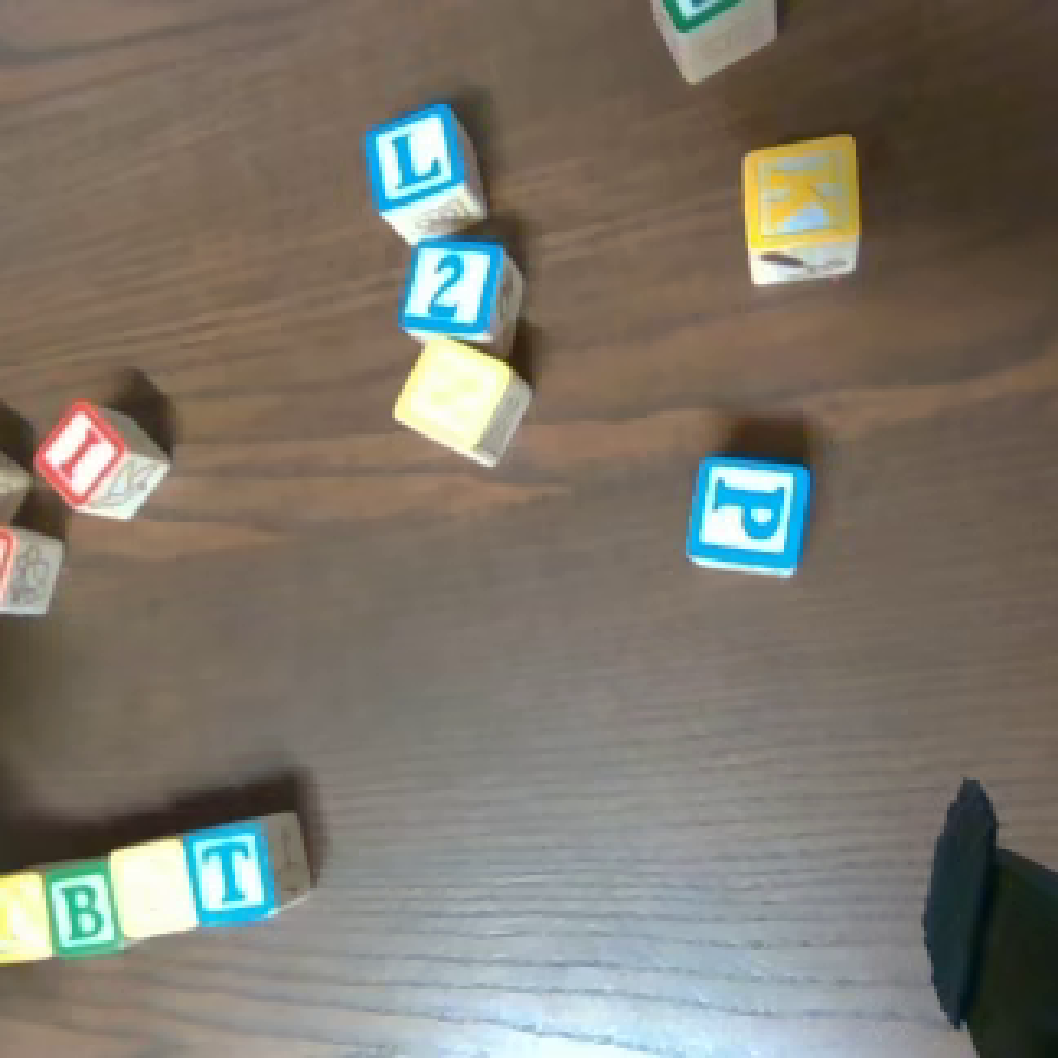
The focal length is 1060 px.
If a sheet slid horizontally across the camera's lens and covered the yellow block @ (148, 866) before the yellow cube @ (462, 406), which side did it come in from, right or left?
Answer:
left
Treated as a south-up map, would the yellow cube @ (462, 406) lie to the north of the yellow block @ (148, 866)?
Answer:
no
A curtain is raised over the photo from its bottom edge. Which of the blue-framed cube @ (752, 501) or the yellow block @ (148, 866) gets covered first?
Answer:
the yellow block
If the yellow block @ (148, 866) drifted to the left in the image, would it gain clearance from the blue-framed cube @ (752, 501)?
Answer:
yes
